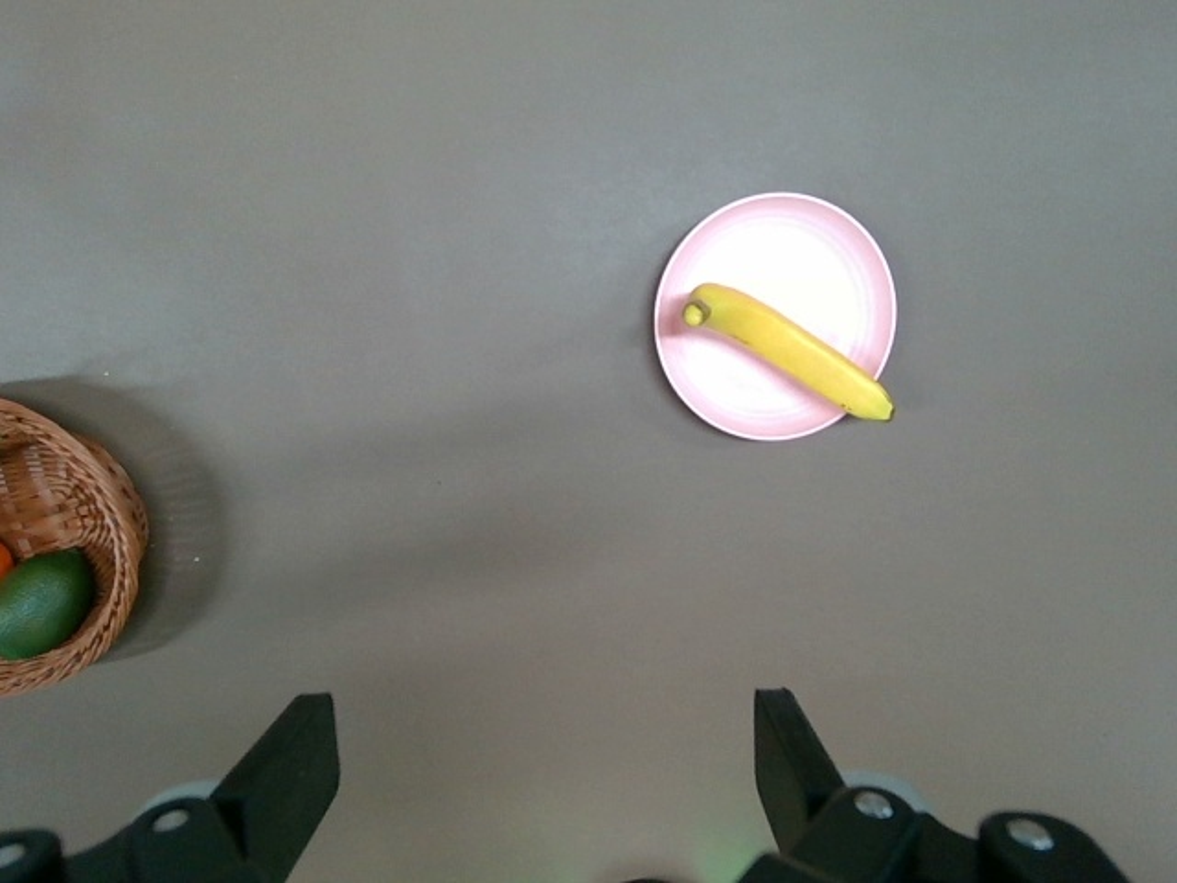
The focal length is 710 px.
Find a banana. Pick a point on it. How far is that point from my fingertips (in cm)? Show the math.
Where the fingertips would meet: pixel (546, 703), depth ≈ 16.4 cm
Banana: pixel (718, 308), depth ≈ 53.3 cm
Ahead = object depth − fingertip depth = 53.3 − 16.4 = 36.9 cm
Right of the fingertips ≈ 10.5 cm
Down from the fingertips ≈ -16.2 cm
Total distance = √(ahead² + right² + down²) = √(36.9² + 10.5² + (-16.2)²) = 41.6 cm
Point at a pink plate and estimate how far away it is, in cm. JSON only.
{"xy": [791, 249], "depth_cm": 57.9}
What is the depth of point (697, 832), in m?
0.686
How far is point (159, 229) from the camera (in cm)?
56.6
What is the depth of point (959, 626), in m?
0.655
